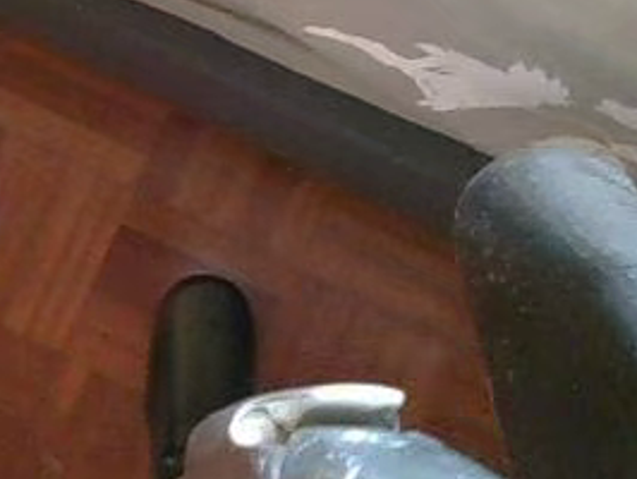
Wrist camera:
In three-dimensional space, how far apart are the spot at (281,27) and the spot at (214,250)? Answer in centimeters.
34.9

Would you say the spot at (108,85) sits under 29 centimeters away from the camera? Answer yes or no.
no

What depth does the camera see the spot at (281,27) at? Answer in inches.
14.4

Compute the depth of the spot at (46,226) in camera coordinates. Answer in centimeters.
67.4

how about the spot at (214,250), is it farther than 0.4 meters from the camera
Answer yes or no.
yes

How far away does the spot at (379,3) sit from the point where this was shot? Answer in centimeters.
32.6

